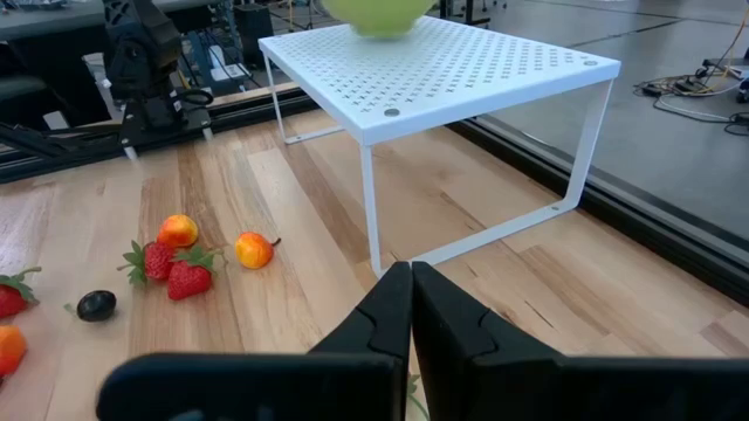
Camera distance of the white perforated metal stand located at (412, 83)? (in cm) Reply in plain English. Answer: Seen from the camera, the white perforated metal stand located at (412, 83) lies at a depth of 28.4 cm.
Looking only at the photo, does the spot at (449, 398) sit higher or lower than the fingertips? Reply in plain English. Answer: In the photo, the spot at (449, 398) appears lower than the fingertips.
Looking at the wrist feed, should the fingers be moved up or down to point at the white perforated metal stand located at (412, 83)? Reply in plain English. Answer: From the wrist cam's viewpoint, getting the tool on the white perforated metal stand located at (412, 83) means going up.
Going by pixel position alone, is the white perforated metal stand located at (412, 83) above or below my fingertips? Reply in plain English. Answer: The white perforated metal stand located at (412, 83) appears above the fingertips in the image.
